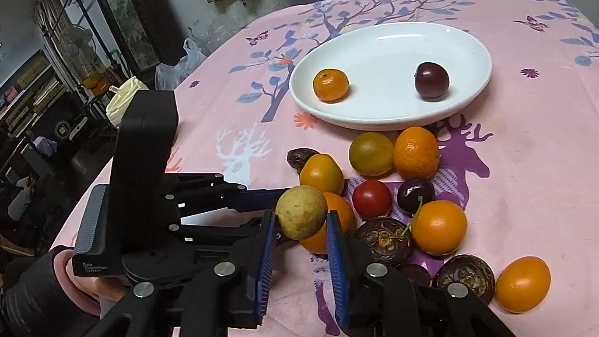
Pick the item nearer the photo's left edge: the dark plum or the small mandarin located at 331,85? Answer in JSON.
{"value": "the small mandarin"}
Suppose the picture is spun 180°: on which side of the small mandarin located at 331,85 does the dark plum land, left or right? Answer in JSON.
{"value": "left"}
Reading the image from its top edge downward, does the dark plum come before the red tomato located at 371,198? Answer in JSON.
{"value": "yes"}
